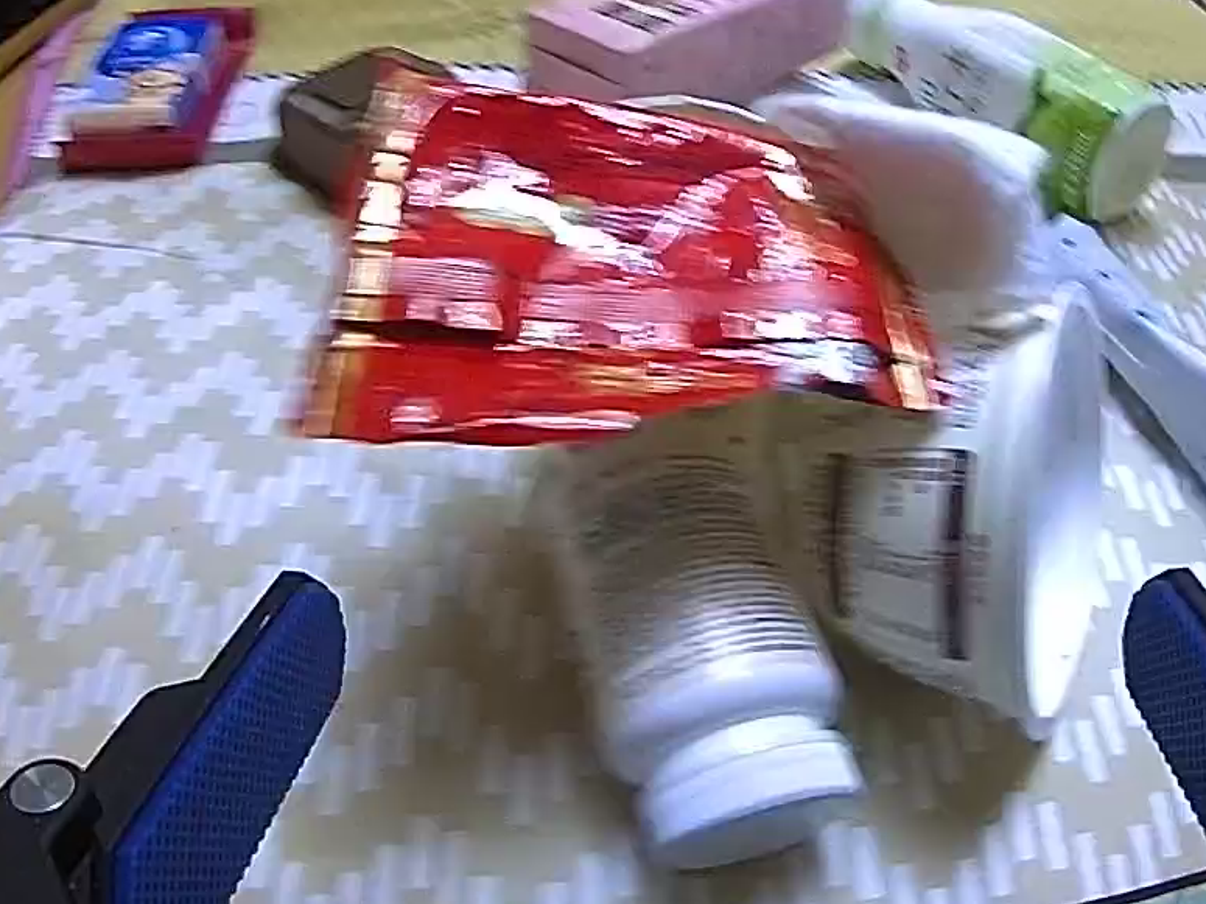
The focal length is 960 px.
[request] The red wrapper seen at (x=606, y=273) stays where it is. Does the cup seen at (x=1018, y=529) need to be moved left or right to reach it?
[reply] left
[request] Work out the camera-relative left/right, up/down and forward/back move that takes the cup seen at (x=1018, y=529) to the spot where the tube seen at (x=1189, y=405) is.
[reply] right 0.085 m, up 0.011 m, forward 0.099 m
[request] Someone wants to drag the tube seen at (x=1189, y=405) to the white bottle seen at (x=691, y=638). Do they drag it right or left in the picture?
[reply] left
